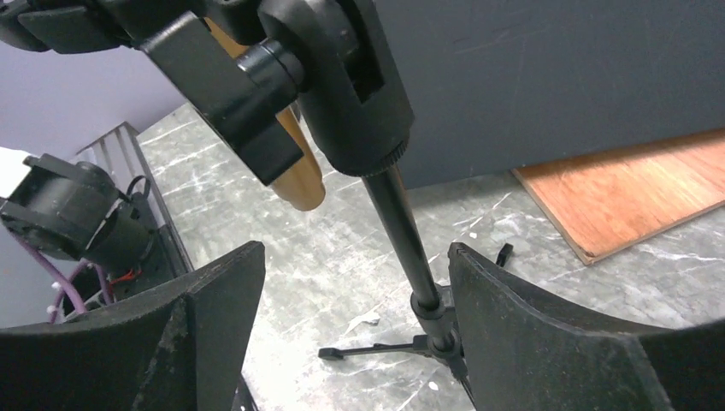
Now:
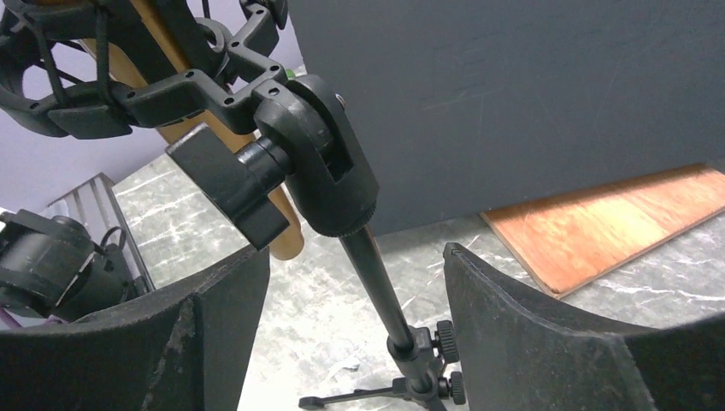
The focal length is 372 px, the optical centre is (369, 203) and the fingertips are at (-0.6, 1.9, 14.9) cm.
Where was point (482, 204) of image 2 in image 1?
[516, 160]
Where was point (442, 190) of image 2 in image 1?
[472, 144]
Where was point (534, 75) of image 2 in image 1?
[586, 14]
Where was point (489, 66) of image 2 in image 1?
[535, 3]
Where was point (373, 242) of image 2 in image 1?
[401, 191]
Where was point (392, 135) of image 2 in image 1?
[422, 82]
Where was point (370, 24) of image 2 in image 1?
out of view
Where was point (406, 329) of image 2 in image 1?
[432, 286]
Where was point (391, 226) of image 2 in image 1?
[416, 181]
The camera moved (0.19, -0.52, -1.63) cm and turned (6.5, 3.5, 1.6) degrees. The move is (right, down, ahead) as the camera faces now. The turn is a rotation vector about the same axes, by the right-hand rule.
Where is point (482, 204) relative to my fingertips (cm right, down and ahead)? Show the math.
Match in image 1: (516, 160)
Lens distortion: small
Corrected for the turn = (516, 160) rotated by (-6.5, -3.5, -1.6) degrees = (489, 199)
Parallax in x = 489 - 482 = 7 px, too small to triangulate
Estimated depth: about 37.9 cm
Right of the camera = (x - centre x) * depth / focal length = (482 - 369) * 37.9 / 372 = 11.5 cm
Down from the camera = (y - centre y) * depth / focal length = (204 - 203) * 37.9 / 372 = 0.1 cm
From the fingertips = (right, down, depth) - fingertips = (11.5, 0.1, 37.9) - (-0.6, 1.9, 14.9) = (12.1, -1.8, 23.0) cm
If I closed now, would that point be between the fingertips? no
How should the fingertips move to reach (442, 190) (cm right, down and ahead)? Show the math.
Match in image 1: (472, 144)
Lens distortion: small
Corrected for the turn = (472, 144) rotated by (-6.5, -3.5, -1.6) degrees = (446, 185)
Parallax in y = 185 - 190 = -5 px, too small to triangulate
Estimated depth: about 37.2 cm
Right of the camera = (x - centre x) * depth / focal length = (442 - 369) * 37.2 / 372 = 7.3 cm
Down from the camera = (y - centre y) * depth / focal length = (190 - 203) * 37.2 / 372 = -1.3 cm
From the fingertips = (right, down, depth) - fingertips = (7.3, -1.3, 37.2) - (-0.6, 1.9, 14.9) = (7.9, -3.2, 22.3) cm
If I closed now, would that point be between the fingertips? no
